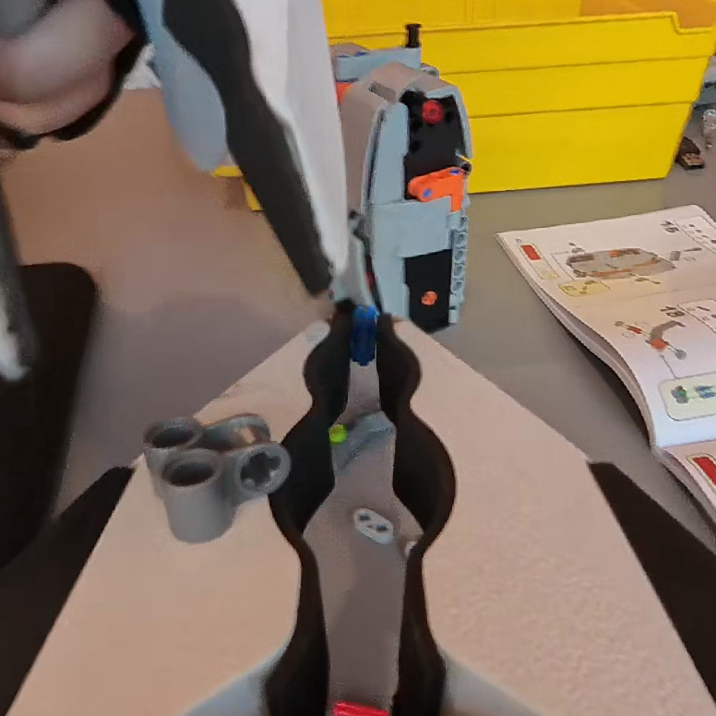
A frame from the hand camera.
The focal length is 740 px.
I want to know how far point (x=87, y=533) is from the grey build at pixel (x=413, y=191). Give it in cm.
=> It comes to 23.6 centimetres.
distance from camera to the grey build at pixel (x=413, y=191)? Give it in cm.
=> 29.9 centimetres, roughly.
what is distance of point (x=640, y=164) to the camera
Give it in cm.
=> I'd estimate 46.5 centimetres.
